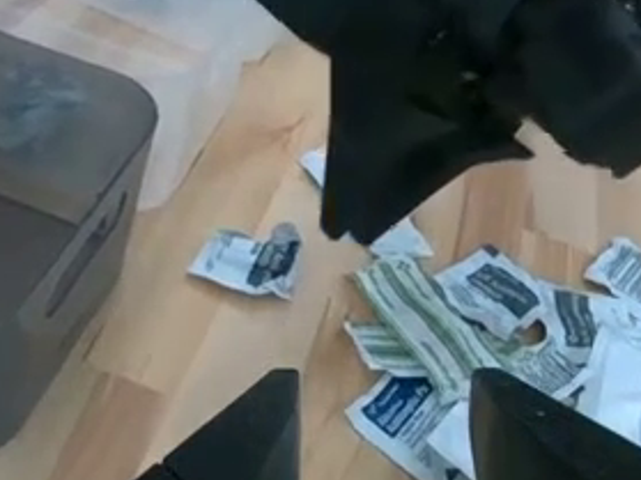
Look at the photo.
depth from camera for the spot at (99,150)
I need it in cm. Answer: It's 31.1 centimetres away.
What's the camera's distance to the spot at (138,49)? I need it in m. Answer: 0.449 metres.
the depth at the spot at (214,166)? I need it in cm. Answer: Roughly 39.6 centimetres.
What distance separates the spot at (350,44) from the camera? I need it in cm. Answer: Somewhere near 22.4 centimetres.
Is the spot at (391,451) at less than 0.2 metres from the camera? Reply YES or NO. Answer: NO
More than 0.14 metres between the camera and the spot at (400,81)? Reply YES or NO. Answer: YES
